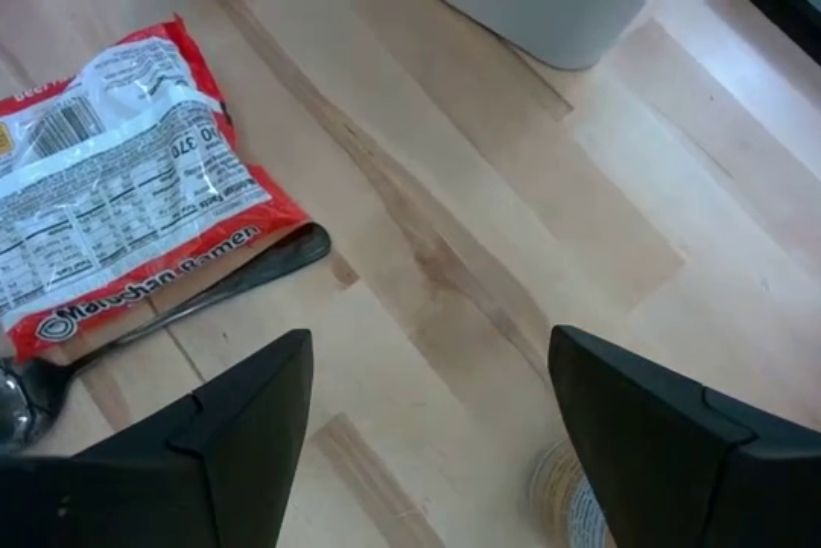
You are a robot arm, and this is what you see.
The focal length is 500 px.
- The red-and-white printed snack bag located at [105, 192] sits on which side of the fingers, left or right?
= left
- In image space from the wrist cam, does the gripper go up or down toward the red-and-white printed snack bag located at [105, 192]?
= up
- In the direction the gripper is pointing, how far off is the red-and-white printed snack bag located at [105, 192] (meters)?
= 0.118
